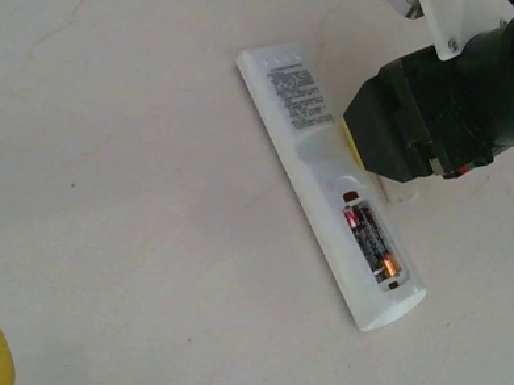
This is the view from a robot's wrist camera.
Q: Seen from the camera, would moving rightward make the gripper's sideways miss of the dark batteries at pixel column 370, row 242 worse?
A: no
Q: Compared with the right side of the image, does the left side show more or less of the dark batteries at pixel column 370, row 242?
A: less
